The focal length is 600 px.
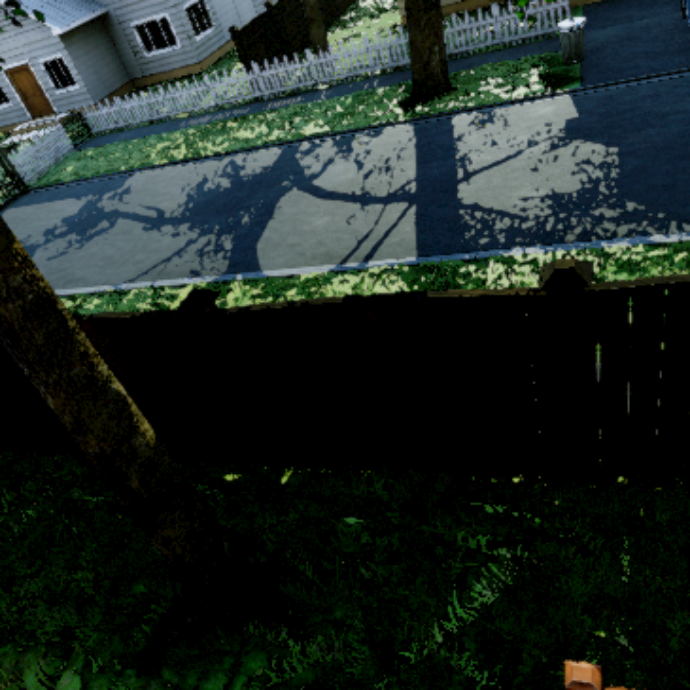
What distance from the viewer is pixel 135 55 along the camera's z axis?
28.3 meters

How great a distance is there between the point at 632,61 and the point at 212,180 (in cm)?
1107

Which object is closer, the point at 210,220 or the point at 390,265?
the point at 390,265

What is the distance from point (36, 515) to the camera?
7.95 meters

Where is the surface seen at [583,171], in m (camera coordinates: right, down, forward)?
(4.50, -3.24, 11.53)

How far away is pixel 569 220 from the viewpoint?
33.9 feet

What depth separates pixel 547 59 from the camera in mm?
16680

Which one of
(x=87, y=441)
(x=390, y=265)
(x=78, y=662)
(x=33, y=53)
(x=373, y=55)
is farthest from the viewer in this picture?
(x=33, y=53)

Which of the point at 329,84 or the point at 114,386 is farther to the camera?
the point at 329,84

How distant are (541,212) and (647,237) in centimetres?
197

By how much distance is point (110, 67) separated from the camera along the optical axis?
27973mm

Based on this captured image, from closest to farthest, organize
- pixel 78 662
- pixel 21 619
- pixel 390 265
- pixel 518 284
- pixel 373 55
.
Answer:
pixel 78 662, pixel 21 619, pixel 518 284, pixel 390 265, pixel 373 55

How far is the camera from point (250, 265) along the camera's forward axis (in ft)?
40.8

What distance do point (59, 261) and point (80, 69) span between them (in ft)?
48.8

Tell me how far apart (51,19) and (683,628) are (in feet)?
96.0

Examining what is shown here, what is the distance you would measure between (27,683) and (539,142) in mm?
12755

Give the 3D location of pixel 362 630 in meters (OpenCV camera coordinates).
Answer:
(0.16, 2.66, 5.46)

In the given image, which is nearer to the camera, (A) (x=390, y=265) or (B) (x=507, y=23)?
(A) (x=390, y=265)

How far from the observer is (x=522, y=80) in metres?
15.8

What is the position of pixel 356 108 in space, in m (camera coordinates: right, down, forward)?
(0.35, -6.80, 17.98)

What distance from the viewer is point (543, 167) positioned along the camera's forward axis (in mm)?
12098

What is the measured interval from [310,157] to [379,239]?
18.3ft

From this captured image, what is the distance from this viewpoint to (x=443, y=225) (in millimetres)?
11430
